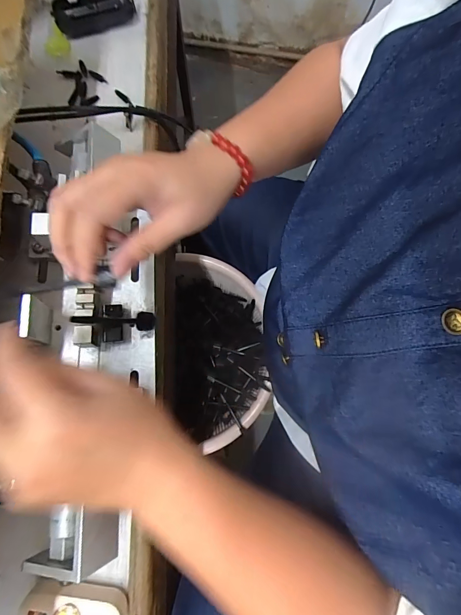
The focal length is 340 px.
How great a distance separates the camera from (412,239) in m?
0.189

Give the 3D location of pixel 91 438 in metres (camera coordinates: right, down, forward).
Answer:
(-0.075, 0.070, 0.191)

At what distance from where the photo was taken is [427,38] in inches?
6.73

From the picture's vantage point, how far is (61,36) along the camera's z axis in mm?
454

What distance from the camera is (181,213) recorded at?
0.236 m

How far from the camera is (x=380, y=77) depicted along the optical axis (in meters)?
0.187

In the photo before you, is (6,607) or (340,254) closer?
(340,254)

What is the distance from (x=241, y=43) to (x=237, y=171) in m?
1.266

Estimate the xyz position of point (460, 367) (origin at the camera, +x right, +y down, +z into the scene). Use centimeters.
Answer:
(12.5, 3.2, 18.1)

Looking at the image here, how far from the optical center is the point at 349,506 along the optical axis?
24.0cm

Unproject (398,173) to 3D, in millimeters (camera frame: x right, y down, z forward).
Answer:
(104, -84, 198)

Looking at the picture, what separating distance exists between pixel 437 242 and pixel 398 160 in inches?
2.43

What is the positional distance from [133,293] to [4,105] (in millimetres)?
198

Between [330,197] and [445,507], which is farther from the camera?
[330,197]

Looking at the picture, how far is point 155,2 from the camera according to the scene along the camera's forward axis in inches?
18.19

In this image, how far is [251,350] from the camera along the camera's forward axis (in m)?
0.545

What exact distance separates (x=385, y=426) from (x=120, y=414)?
0.158 meters

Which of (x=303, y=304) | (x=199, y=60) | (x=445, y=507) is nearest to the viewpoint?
(x=445, y=507)

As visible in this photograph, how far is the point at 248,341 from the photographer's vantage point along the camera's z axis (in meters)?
0.554

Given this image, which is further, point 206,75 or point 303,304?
point 206,75

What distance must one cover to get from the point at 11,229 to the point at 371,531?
40.1 centimetres

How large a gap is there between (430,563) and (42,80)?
636mm

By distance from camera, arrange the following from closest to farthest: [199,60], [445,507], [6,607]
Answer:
[445,507] → [6,607] → [199,60]
